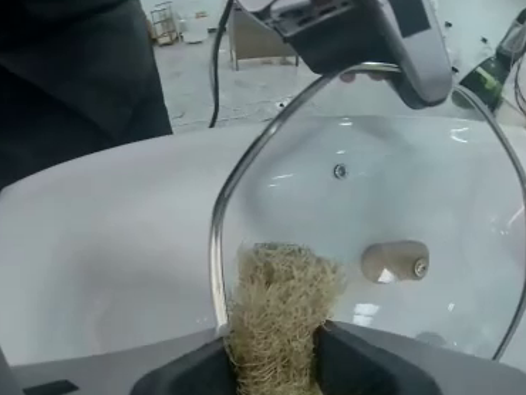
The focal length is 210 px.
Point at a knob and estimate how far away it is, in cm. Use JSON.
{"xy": [395, 262], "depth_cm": 16.6}
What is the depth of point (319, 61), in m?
0.15
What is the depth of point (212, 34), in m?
3.02
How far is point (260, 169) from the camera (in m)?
0.14
